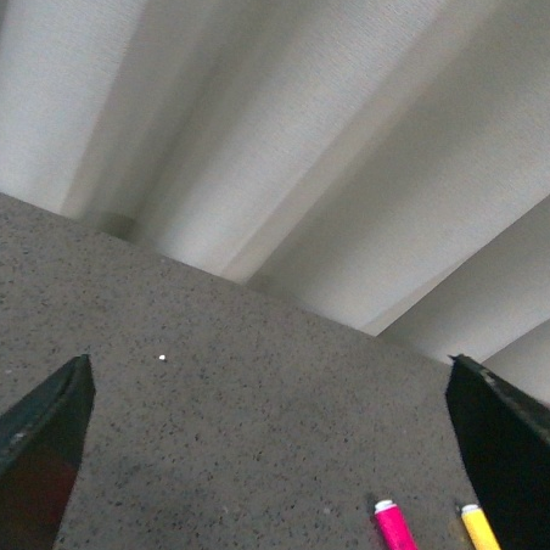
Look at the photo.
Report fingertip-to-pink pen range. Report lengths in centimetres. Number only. 27.2
